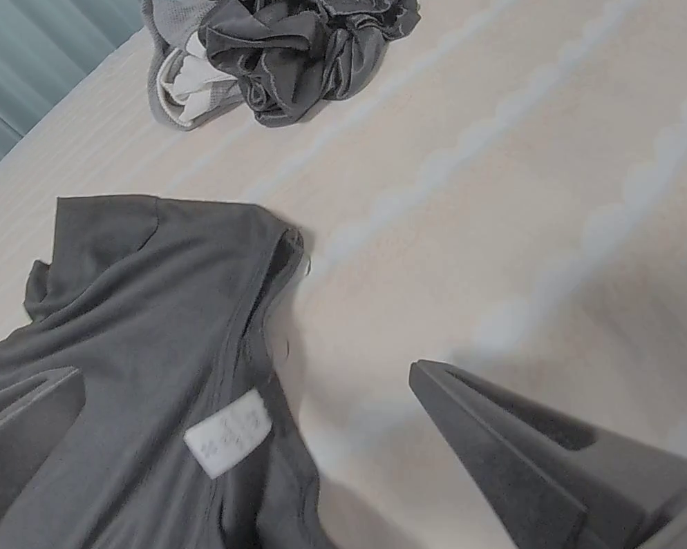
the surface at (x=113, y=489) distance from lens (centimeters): 14.9
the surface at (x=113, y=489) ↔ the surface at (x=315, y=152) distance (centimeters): 22.3
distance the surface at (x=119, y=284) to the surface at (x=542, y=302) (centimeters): 23.4
